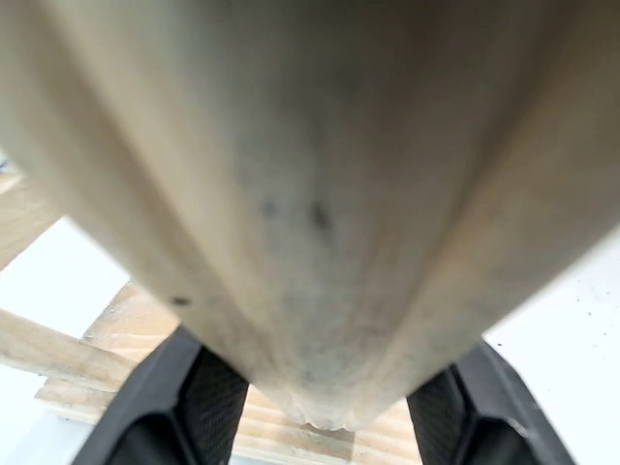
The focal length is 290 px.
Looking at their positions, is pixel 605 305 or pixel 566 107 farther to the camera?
pixel 605 305

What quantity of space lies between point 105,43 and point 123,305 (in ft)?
0.850

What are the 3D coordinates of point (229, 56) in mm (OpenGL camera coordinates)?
(-11, 24, -35)

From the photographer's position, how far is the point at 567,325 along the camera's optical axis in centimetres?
22.4

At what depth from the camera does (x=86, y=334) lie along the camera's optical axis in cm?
22.8

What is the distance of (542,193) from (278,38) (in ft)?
0.126

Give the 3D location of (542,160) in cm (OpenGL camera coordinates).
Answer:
(2.9, 1.2, -3.8)

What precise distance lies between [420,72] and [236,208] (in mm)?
29

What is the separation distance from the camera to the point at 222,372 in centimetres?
6.8

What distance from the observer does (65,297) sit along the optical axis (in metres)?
0.259

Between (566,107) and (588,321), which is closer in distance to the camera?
(566,107)

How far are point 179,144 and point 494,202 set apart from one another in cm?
4.3

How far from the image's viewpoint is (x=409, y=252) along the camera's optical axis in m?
0.045

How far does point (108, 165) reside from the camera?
0.122 ft

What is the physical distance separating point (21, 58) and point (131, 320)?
225 mm

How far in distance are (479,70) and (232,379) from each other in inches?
2.99

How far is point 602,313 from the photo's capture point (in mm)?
230

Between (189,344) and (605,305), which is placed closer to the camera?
(189,344)

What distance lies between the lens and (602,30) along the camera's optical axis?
0.112ft

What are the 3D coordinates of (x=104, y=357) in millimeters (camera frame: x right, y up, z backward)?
(-121, -58, -166)

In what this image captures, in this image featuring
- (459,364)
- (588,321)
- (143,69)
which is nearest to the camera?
(143,69)

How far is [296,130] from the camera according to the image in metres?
0.036

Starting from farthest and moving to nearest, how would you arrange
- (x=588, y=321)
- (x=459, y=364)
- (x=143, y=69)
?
(x=588, y=321) → (x=459, y=364) → (x=143, y=69)
